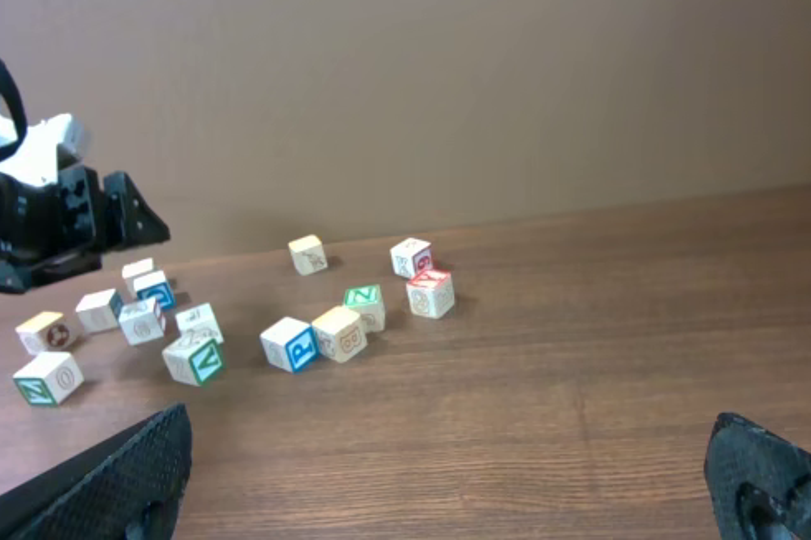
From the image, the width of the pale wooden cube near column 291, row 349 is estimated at 45 millimetres.
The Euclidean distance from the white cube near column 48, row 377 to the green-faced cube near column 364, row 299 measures 254 millimetres.
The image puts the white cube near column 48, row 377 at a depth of 420 millimetres.
